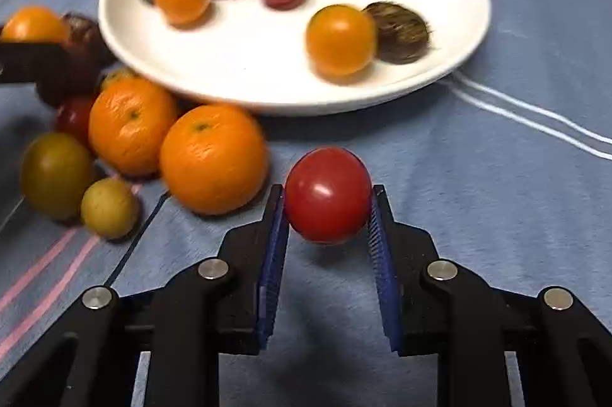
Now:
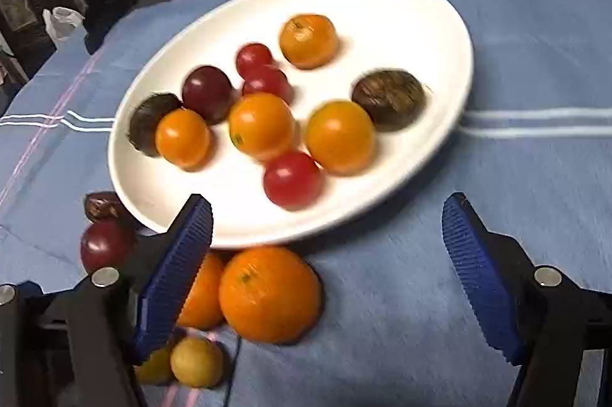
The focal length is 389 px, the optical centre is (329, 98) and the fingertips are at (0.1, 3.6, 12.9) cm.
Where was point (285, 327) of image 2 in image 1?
[219, 192]
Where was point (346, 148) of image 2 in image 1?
[343, 53]
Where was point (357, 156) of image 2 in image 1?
[348, 66]
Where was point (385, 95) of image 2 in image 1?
[395, 23]
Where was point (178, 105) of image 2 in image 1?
out of view
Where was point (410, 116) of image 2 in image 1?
[409, 54]
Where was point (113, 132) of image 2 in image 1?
out of view
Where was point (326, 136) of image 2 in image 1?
[329, 33]
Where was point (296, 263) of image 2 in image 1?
[254, 134]
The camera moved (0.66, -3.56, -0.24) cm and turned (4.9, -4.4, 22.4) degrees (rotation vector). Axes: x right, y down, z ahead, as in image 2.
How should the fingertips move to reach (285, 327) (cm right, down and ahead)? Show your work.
In image 1: (219, 192)
Lens distortion: too large to triangulate
Depth ≈ 13.6 cm
Right of the camera ≈ -1.8 cm
Down from the camera ≈ 9.2 cm
From the fingertips = (right, down, depth) - fingertips = (-1.8, 9.2, 13.6) - (0.1, 3.6, 12.9) = (-1.9, 5.6, 0.7) cm
Would the fingertips close on that exact spot? no
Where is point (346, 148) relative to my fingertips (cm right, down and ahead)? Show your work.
In image 1: (343, 53)
Lens distortion: small
Corrected for the turn = (343, 53) rotated by (-4.9, 4.4, -22.4) degrees = (360, 78)
Parallax in y = 78 - 148 = -70 px
Pixels from centre = 78 - 98 = -20 px
Depth = (focal length × move down - pixels from centre × move ahead) / parallax = (389 × (-3.56) - (-20) × (-0.24)) / (-70) = (-1384.84 - 4.8) / (-70) = -1389.64 / (-70) = 19.9 cm
Right of the camera = (x - centre x) × depth / focal length = (346 - 329) × 19.9 / 389 = 0.9 cm
Down from the camera = (y - centre y) × depth / focal length = (148 - 98) × 19.9 / 389 = 2.6 cm
From the fingertips = (right, down, depth) - fingertips = (0.9, 2.6, 19.9) - (0.1, 3.6, 12.9) = (0.8, -1.0, 7.0) cm
Would the fingertips close on that exact spot? no
